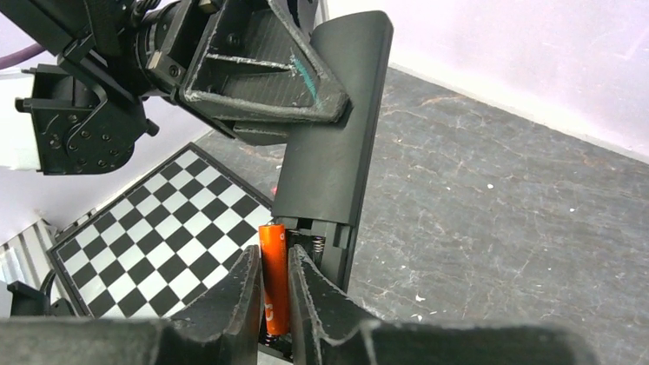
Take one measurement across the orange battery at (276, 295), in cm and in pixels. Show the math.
Real size ≈ 4.2 cm
Edge pixels: (271, 224), (279, 336)
Apparent size = sqrt((279 - 271)^2 + (336 - 224)^2) = 112 px
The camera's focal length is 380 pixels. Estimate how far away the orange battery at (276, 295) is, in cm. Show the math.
Depth = focal length * real size / apparent size = 380 * 4.2 / 112 = 14.2 cm
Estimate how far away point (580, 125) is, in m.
0.55
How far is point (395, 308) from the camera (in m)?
0.46
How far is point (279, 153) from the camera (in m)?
0.67
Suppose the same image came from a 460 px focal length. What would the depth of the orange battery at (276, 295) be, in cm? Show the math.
Depth = focal length * real size / apparent size = 460 * 4.2 / 112 = 17.2 cm
